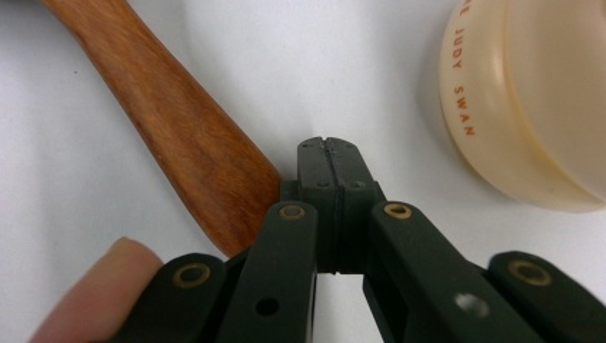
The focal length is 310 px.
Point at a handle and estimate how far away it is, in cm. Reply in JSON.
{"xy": [222, 175], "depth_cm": 9.1}
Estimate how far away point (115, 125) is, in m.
0.11
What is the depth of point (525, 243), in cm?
13.7
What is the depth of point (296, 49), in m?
0.12
